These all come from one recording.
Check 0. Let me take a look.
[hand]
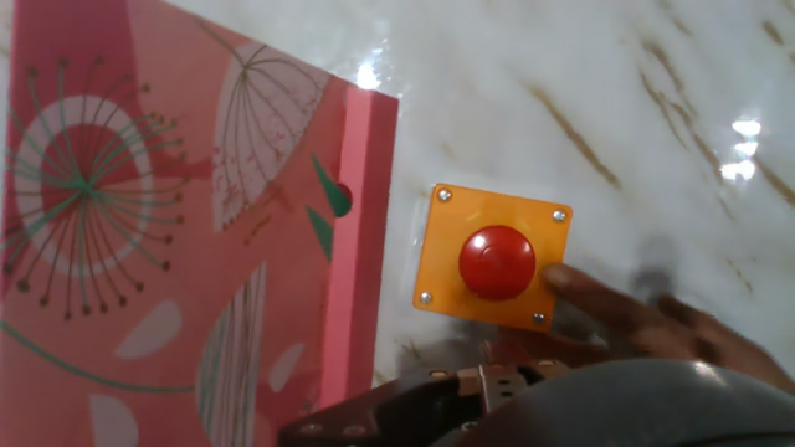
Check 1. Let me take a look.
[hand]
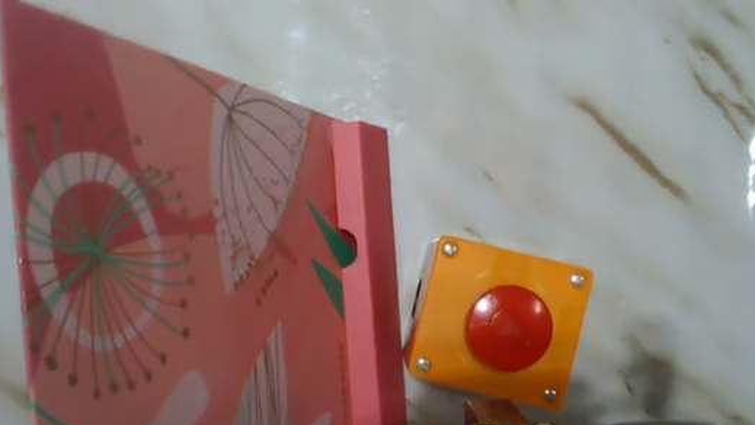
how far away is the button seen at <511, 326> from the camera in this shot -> About 30.3 cm from the camera.
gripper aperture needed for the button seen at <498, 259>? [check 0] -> That'd be about 4.8 cm.
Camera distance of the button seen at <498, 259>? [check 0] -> 35.7 cm, roughly.
